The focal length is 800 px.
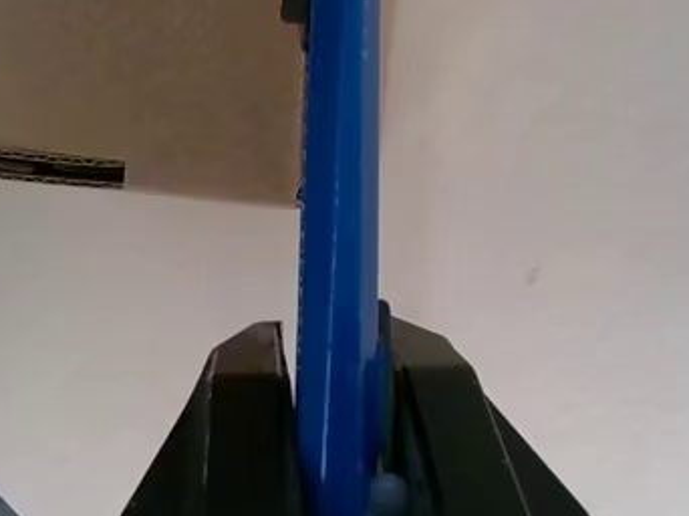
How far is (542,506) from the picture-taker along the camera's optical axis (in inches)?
2.61

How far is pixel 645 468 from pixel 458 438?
116mm

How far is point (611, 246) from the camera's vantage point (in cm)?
16.3

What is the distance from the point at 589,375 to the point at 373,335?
111 millimetres

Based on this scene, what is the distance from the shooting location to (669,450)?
0.551ft

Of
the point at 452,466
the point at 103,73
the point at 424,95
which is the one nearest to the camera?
the point at 452,466

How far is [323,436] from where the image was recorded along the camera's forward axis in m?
0.07

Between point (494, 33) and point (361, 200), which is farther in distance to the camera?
point (494, 33)

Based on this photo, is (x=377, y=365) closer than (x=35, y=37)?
Yes

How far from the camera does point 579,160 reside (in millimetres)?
161

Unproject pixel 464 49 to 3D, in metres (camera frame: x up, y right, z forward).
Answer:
(0.041, 0.023, 0.159)

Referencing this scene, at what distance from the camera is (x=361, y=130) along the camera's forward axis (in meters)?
0.07

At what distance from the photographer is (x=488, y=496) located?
0.213ft

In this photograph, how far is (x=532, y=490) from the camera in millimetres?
67

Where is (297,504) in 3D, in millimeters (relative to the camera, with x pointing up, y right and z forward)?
(-20, -4, 63)

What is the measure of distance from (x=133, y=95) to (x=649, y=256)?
0.344ft

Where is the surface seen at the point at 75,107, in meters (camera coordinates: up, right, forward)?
(0.023, -0.041, 0.119)

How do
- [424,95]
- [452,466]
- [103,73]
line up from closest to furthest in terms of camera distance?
[452,466] → [103,73] → [424,95]

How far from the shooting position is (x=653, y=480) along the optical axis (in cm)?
16.9

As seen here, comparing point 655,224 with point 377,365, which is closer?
point 377,365

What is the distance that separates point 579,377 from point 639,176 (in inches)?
1.69

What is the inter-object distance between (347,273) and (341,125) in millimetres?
13
